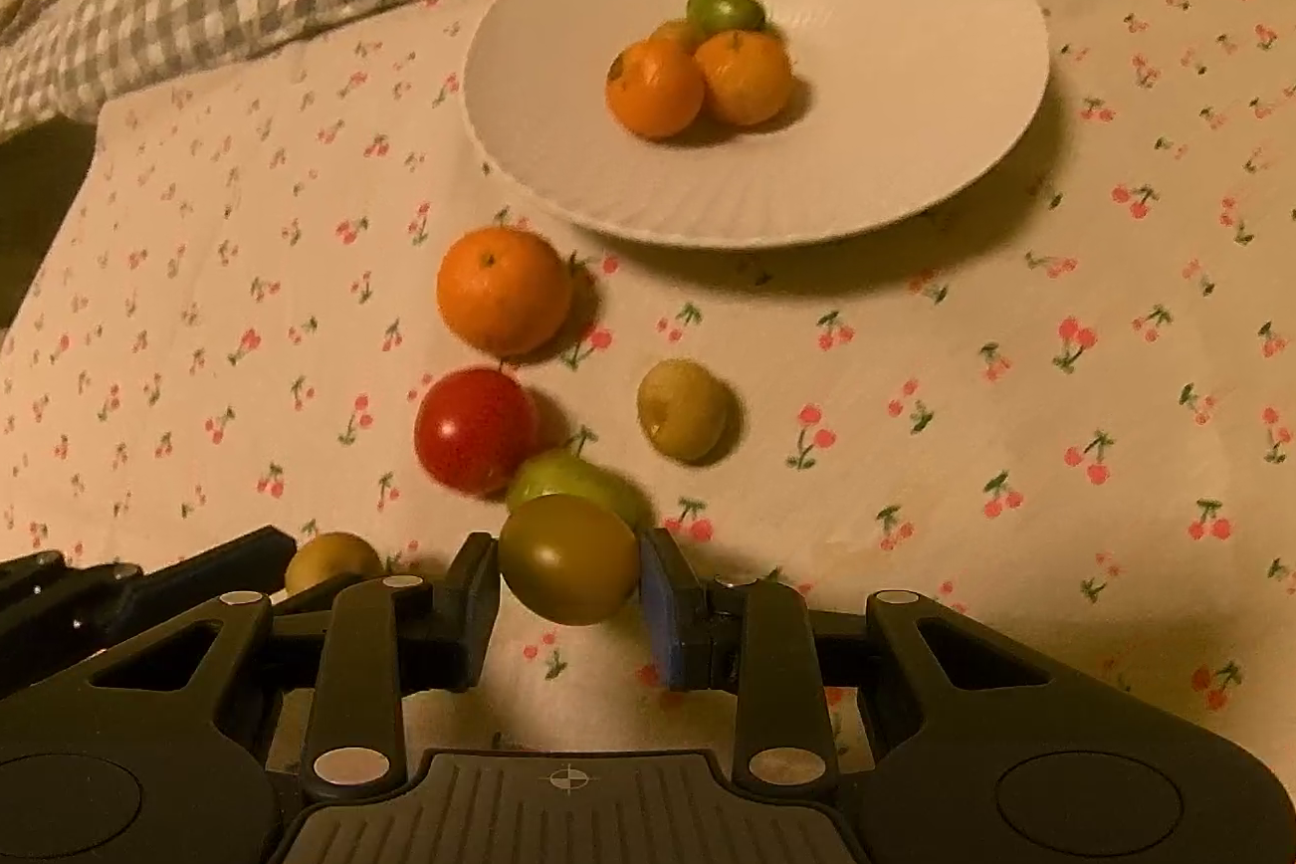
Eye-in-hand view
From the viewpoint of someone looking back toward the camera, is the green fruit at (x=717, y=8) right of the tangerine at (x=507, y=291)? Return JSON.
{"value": "no"}
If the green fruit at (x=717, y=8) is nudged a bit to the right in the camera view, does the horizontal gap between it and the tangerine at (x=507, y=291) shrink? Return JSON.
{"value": "no"}
